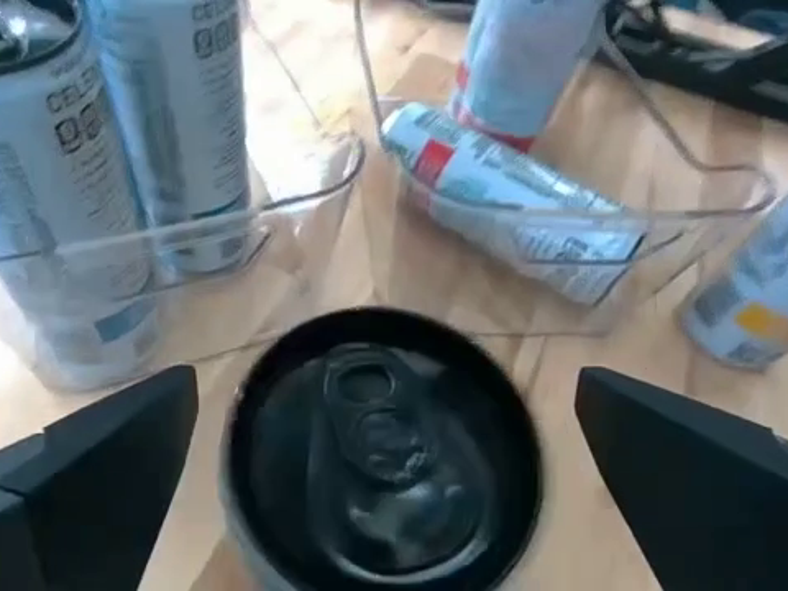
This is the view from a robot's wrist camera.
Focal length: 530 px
| the soda can near (531, 33) left/right of gripper | Right |
| the yellow label near (767, 325) approach-axis distance ahead of gripper | 0.153 m |
| hand lateral shift for the yellow label near (767, 325) | Right 0.205 m |
| tool tip to the soda can near (531, 33) along axis | 0.233 m |
| Vertical direction from the tool axis to the soda can near (531, 33) in wrist view | Up |
